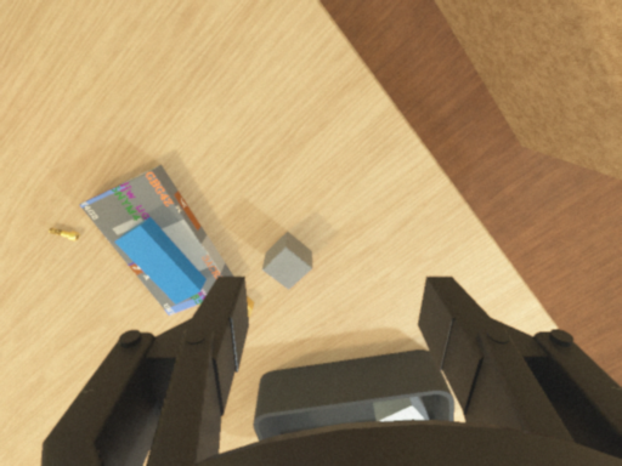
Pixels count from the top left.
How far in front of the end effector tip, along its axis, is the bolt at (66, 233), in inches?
~8.1 in
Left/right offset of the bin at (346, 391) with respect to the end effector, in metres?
0.035 m to the right
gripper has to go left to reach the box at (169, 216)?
yes
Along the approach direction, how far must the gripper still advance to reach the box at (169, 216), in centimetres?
~19.0 cm
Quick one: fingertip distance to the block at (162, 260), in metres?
~0.235 m
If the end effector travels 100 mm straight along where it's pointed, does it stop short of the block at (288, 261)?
yes
